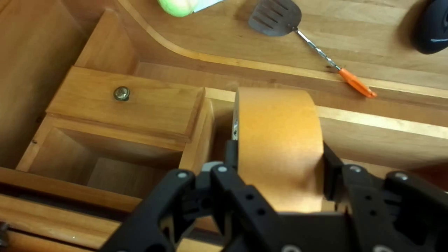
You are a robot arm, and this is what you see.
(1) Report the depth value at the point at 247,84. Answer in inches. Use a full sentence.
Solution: Looking through the camera, the point at 247,84 is about 21.7 in away.
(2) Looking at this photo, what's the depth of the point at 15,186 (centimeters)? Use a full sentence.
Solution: The point at 15,186 is at a depth of 33.5 cm.
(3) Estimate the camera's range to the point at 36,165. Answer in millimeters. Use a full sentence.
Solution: From where the picture was taken, the point at 36,165 is about 355 mm away.
